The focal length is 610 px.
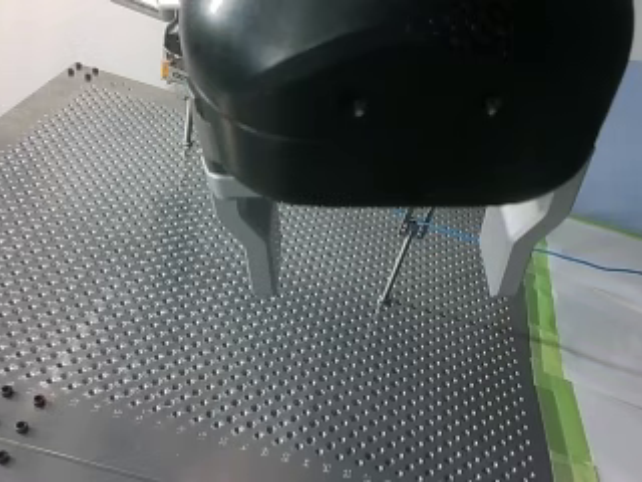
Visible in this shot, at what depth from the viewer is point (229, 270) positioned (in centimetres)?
75.5

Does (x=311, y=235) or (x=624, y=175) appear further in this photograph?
(x=624, y=175)

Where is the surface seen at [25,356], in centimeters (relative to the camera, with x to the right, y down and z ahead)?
(-28.1, 11.0, 58.7)

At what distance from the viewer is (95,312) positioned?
652mm

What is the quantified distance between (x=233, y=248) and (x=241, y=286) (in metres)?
0.071

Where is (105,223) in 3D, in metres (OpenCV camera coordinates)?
(-0.268, -0.021, 0.769)

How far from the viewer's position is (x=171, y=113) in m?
1.035

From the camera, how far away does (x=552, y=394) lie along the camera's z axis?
71.4 cm

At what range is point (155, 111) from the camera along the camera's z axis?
3.362 ft

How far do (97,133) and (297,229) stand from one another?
0.341 metres

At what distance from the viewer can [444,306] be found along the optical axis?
797 millimetres

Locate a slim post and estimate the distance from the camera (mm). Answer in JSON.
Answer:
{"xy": [398, 264], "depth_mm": 744}

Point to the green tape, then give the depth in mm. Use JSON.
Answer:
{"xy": [546, 332], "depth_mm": 807}

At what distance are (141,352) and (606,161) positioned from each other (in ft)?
3.443

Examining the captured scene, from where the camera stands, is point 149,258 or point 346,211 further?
point 346,211

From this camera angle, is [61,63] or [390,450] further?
[61,63]

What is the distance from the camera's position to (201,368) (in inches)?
24.56

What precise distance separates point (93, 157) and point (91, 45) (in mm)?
809

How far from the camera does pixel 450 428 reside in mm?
637
